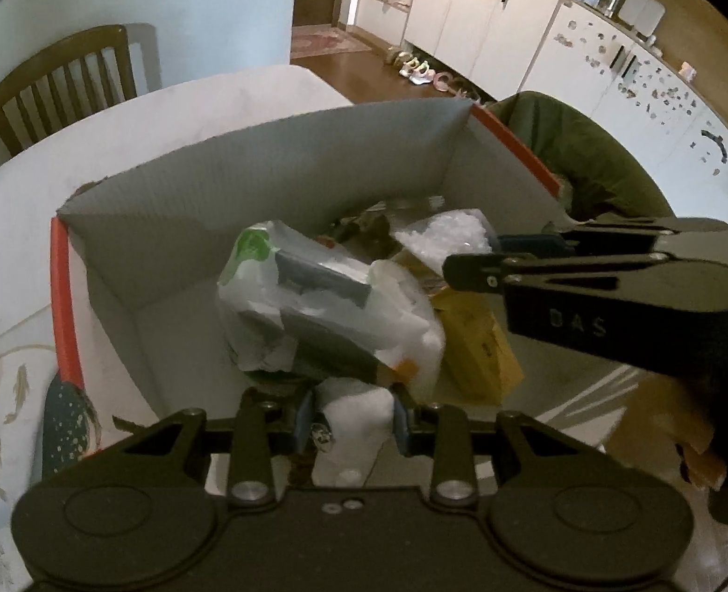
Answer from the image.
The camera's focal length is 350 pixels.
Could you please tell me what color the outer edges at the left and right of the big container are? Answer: The outer edges are red.
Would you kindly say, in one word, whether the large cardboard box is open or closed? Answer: Open
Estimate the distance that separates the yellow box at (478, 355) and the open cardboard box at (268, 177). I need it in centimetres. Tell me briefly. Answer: Straight-line distance, the yellow box at (478, 355) to the open cardboard box at (268, 177): 16.5 centimeters.
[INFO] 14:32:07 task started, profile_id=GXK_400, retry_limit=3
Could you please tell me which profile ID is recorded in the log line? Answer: The recorded profile ID is GXK_400.
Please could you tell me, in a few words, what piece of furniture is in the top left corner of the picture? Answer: A wooden chair
